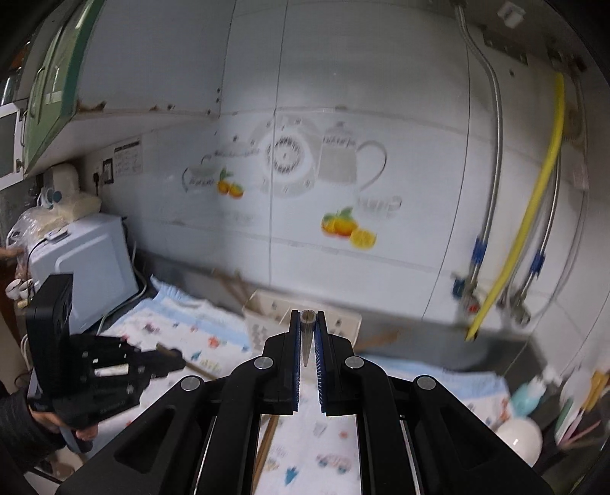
point (122, 224) farther than point (321, 339) by = 39.8 centimeters
point (249, 157) camera range = 40.2 centimeters
point (140, 211) distance from viewpoint = 56.1 centimeters
